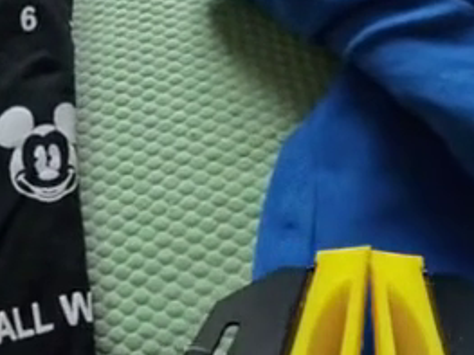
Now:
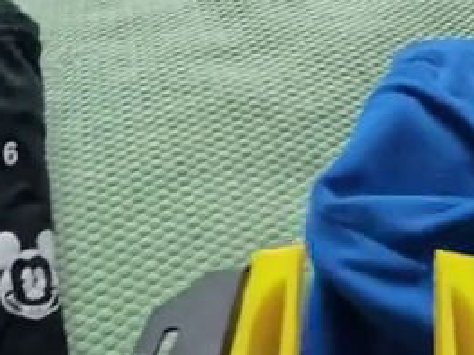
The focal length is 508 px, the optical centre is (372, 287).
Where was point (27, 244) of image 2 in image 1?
[43, 118]
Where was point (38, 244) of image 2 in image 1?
[55, 118]
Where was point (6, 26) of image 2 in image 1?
out of view
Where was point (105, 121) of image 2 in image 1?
out of view
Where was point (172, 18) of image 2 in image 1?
out of view
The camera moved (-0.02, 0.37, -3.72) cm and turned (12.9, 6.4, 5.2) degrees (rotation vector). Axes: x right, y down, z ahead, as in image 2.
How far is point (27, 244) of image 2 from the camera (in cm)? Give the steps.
Match in image 1: (43, 118)
Lens distortion: too large to triangulate
Depth ≈ 23.5 cm
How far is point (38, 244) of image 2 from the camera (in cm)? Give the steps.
Match in image 1: (55, 118)
Lens distortion: too large to triangulate
Depth ≈ 23.9 cm
